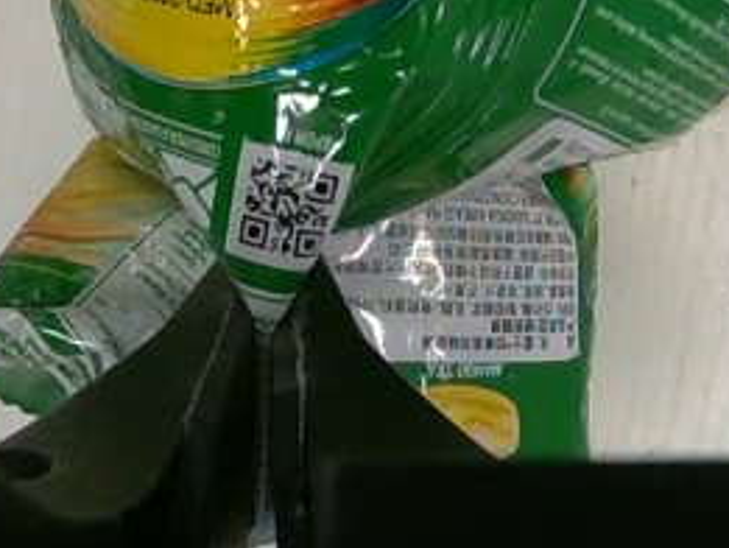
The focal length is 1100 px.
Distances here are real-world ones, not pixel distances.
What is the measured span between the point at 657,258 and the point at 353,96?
12.6 centimetres

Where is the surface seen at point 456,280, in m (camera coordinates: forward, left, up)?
(0.149, -0.012, -0.001)

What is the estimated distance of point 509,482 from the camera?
3.4 centimetres

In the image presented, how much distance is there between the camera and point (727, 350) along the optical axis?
0.22m

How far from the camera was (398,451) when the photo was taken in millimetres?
82

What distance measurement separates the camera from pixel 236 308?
0.378ft

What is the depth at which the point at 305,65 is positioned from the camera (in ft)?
0.35

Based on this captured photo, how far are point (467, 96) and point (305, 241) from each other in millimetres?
23

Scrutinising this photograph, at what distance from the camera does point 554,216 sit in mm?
155

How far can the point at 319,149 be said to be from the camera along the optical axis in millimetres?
109

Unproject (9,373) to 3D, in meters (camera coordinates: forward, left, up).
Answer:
(0.135, 0.044, -0.012)

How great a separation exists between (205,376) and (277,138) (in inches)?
1.02

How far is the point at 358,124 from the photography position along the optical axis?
0.11m

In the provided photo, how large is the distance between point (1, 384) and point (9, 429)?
112mm

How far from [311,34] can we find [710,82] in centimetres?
5.1

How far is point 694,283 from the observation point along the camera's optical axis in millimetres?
218

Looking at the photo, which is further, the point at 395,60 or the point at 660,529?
the point at 395,60

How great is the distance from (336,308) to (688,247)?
12.0cm

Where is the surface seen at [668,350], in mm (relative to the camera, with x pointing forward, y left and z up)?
(220, -60, -15)

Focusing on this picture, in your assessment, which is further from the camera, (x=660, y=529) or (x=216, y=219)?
(x=216, y=219)
